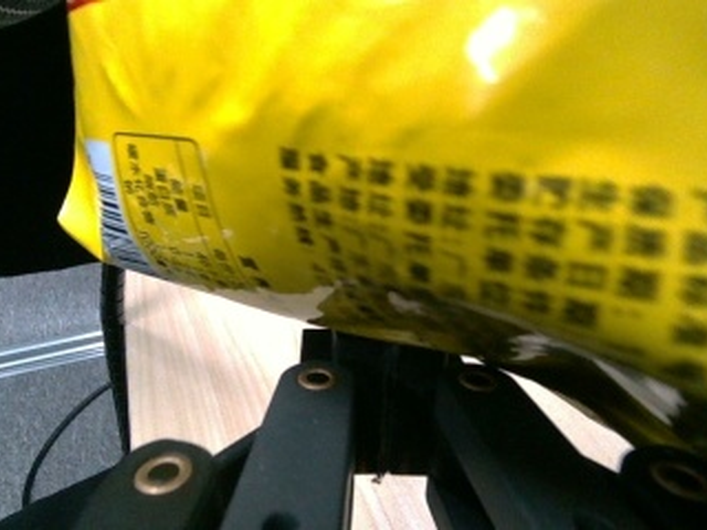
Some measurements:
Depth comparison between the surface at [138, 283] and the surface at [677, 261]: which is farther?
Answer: The surface at [138, 283] is more distant.
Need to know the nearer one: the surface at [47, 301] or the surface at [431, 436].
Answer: The nearer one is the surface at [431, 436].
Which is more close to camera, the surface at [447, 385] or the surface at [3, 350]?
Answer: The surface at [447, 385] is the nearer one.
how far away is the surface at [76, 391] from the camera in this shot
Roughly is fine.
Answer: That's 98 cm.
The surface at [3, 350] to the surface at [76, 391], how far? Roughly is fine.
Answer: My estimate is 25 cm.
